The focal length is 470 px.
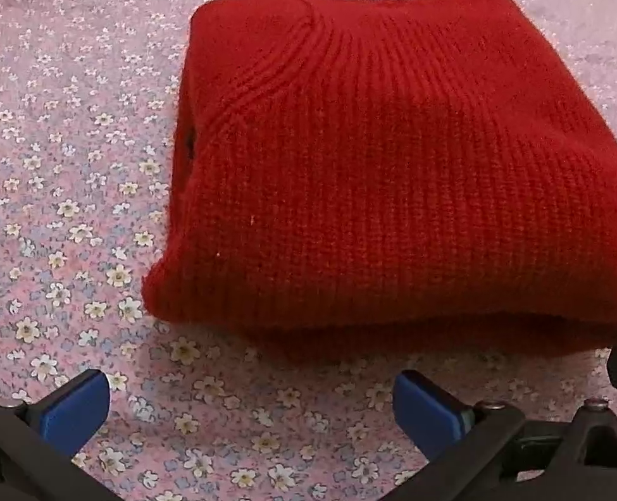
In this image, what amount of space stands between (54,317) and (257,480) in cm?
11.1

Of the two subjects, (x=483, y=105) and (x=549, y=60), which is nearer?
(x=483, y=105)

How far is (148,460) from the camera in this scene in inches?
6.25

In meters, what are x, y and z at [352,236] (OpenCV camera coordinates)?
(0.013, -0.004, 0.143)

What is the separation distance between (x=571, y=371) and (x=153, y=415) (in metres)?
0.201

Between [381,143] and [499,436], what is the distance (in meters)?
0.101

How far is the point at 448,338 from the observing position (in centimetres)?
20.0

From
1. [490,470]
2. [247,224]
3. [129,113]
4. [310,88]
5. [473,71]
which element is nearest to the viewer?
[490,470]

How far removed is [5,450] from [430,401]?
0.100m

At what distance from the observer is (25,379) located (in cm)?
16.6

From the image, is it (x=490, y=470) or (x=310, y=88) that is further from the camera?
(x=310, y=88)

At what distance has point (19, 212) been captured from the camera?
212 mm

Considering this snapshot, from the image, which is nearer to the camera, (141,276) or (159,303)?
(159,303)

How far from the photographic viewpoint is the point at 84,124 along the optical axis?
0.254 meters

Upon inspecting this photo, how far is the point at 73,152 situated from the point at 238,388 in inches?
6.44

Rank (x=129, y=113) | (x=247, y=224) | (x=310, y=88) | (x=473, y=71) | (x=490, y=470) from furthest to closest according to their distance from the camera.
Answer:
1. (x=129, y=113)
2. (x=473, y=71)
3. (x=310, y=88)
4. (x=247, y=224)
5. (x=490, y=470)

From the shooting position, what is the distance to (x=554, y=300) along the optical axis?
0.500 ft

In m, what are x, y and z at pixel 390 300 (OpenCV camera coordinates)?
(0.025, 0.015, 0.144)

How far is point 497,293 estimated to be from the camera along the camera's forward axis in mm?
148

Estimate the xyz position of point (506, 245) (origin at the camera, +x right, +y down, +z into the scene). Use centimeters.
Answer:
(6.4, -0.2, 14.3)

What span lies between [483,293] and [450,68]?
3.81 inches

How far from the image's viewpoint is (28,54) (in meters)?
0.291

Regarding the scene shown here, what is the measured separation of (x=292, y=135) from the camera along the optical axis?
149mm
